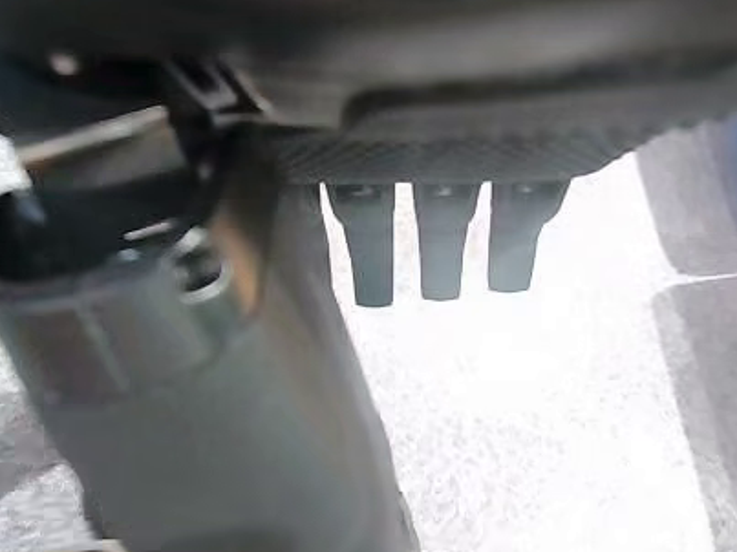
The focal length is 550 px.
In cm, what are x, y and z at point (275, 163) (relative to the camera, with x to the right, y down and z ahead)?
(-1.1, -1.3, 6.9)

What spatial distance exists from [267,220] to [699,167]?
27.83 inches

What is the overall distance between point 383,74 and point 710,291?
0.645 m

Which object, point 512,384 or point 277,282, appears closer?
point 277,282

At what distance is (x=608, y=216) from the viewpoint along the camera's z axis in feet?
1.940

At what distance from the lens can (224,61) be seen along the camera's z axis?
55 millimetres

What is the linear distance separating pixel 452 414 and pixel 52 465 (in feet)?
1.070

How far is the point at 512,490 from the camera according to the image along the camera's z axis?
47.0cm

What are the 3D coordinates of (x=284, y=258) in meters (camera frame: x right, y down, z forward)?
(-0.010, -0.002, 0.065)

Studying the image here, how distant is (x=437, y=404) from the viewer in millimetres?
484

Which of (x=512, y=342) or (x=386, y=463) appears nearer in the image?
(x=386, y=463)

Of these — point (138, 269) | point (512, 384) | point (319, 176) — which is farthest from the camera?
point (512, 384)

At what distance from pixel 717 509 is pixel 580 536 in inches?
5.90

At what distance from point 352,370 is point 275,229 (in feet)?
0.085

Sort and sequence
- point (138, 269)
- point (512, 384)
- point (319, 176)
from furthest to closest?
point (512, 384) → point (319, 176) → point (138, 269)

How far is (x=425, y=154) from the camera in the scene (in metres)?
0.069

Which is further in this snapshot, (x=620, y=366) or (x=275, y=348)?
(x=620, y=366)

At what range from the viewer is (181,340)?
56 millimetres

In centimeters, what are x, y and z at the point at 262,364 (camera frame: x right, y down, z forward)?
(-1.2, 1.0, 6.1)

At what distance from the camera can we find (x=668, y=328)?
1.827 feet

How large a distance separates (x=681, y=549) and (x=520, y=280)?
0.503 meters

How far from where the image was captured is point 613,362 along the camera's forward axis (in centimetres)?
53.0

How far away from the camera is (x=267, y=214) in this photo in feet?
0.212
